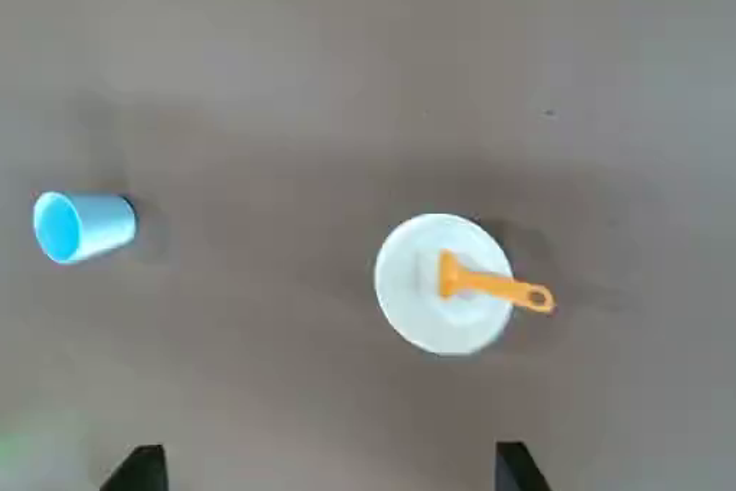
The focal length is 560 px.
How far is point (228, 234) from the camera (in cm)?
60.5
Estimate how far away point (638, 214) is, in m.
0.437
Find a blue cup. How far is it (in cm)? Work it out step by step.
Location: (78, 227)
Edges: (85, 195), (85, 259)
Span in pixels = 259 - 195 = 64 px
Physical span ≈ 6.8 cm
Distance from the camera = focal length · physical span / span in pixels = 560 · 6.8 / 64 = 59.5 cm
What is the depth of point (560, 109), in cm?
44.6
